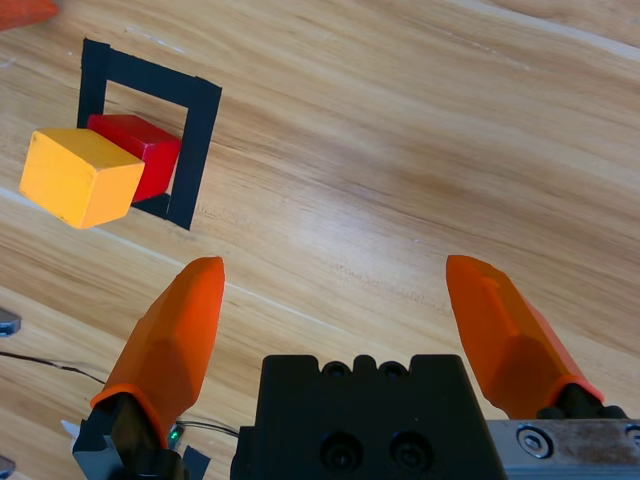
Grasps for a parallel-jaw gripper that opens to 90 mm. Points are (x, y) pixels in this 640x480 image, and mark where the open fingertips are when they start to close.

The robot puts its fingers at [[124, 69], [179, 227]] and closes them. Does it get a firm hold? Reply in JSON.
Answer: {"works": false, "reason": "slips"}

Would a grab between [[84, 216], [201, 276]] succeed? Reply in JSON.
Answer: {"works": false, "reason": "slips"}

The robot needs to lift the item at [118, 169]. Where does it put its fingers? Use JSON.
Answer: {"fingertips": [[46, 127], [157, 214]]}

